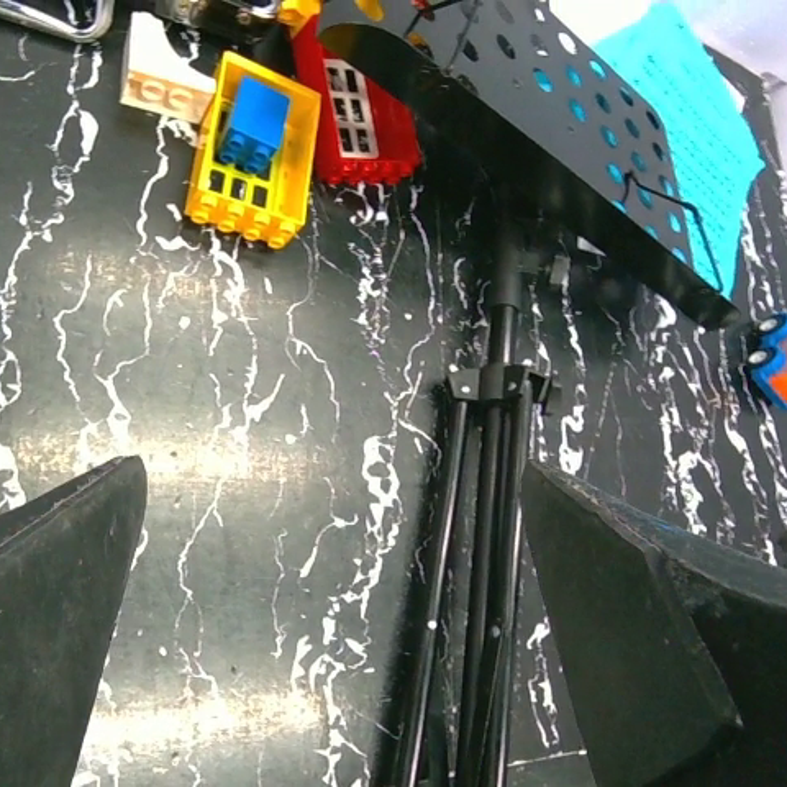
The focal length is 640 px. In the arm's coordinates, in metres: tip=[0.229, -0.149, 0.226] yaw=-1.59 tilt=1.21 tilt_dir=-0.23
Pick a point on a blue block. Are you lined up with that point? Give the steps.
Blue block: at (251, 138)
Spot straight below the gripper: (135, 534)
Error right in the image ≈ 0.038 m
Error up in the image ≈ 0.229 m
Image right, in the arm's axes = (cos(yaw), sin(yaw)) = (cos(-1.59), sin(-1.59)) = (-0.019, -1.000)
Image up, in the arm's axes = (-sin(yaw), cos(yaw)) = (1.000, -0.019)
Move = error right * image right + error up * image up = 0.038 * (-0.019, -1.000) + 0.229 * (1.000, -0.019) = (0.228, -0.042) m
New position = tip + move = (0.229, -0.149) + (0.228, -0.042) = (0.457, -0.191) m
Length of the move = sqrt(0.228^2 + (-0.042)^2) = 0.232 m
Lined up (within 0.02 m)? 0.232 >= 0.02, so no
